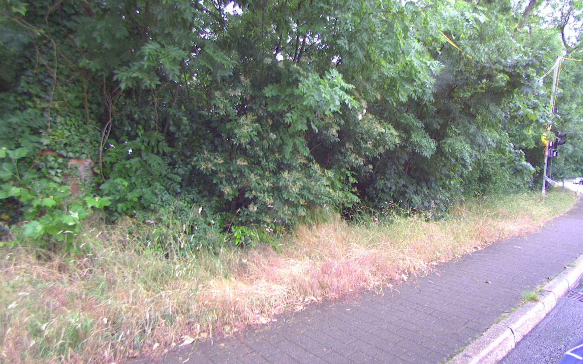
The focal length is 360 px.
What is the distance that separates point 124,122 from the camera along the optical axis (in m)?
4.20

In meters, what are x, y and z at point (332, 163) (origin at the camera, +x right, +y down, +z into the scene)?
(0.75, -0.33, 6.54)

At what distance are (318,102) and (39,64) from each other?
2.84m

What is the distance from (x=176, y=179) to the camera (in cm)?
478

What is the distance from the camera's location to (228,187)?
15.4ft

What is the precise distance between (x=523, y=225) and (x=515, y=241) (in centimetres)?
138

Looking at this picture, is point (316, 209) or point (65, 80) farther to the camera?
point (316, 209)

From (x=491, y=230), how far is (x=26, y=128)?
803 centimetres

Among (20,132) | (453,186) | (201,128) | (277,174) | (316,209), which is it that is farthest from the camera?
(453,186)

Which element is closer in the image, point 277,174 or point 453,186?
point 277,174

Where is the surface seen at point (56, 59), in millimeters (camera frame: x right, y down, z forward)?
(-2526, -1271, 3828)

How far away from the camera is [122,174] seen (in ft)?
14.0

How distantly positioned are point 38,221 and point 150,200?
4.49ft

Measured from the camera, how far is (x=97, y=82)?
4.27m

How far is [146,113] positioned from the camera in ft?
13.9

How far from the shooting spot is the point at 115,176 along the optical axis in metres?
4.19

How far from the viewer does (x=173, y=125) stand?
452cm

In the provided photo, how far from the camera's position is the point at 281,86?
4.57 metres

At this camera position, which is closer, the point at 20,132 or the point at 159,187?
the point at 20,132

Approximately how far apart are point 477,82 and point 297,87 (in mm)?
4940

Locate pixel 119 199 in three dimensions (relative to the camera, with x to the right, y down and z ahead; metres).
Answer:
(-2.04, 0.20, 4.26)

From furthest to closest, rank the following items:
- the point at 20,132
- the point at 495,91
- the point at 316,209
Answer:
the point at 495,91 → the point at 316,209 → the point at 20,132

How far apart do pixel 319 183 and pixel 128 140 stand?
252 centimetres
